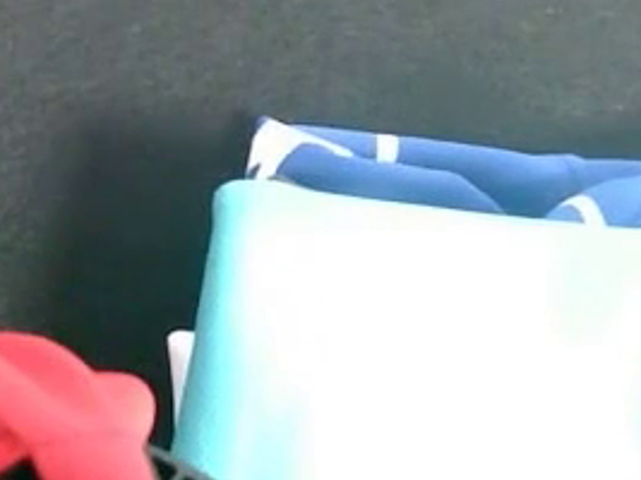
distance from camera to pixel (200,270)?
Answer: 270 mm
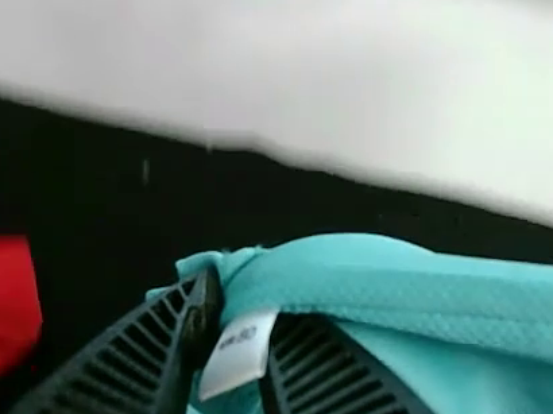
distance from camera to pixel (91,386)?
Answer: 91 mm
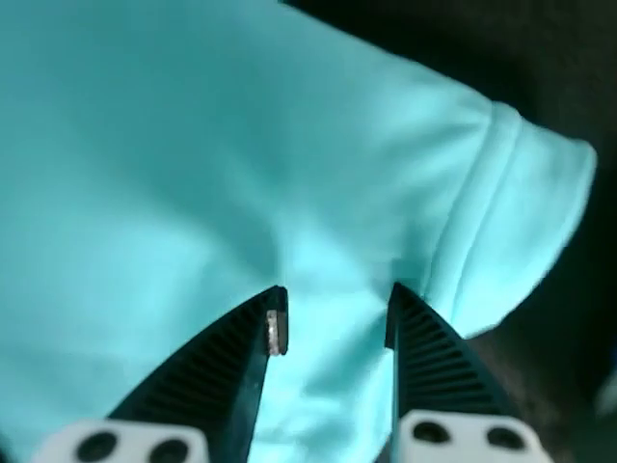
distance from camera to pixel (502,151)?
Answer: 127 mm
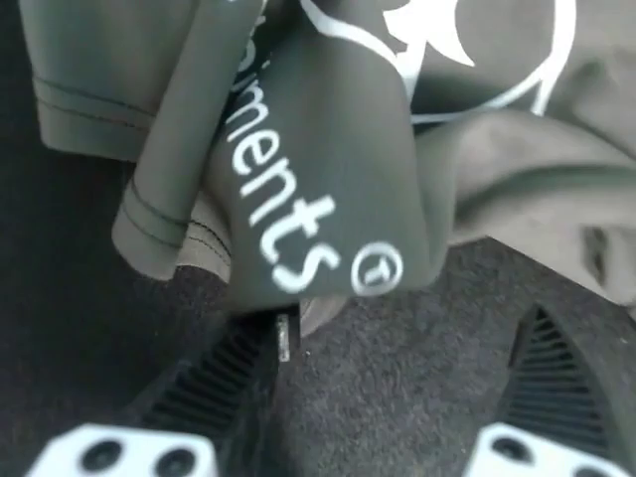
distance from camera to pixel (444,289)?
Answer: 177 mm
